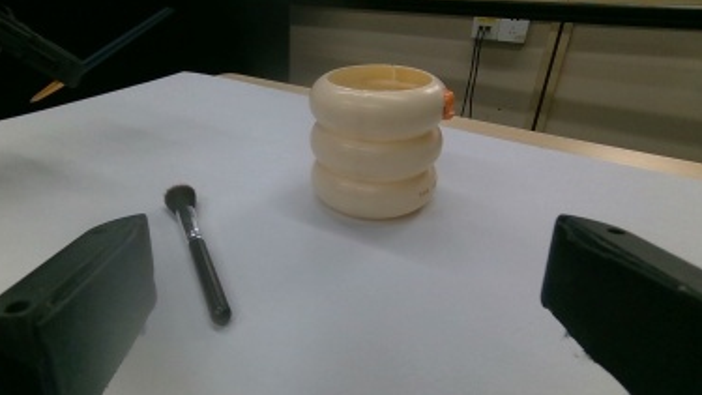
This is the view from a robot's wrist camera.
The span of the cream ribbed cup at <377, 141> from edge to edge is 9.5 centimetres.
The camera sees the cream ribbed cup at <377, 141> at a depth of 27.8 centimetres.
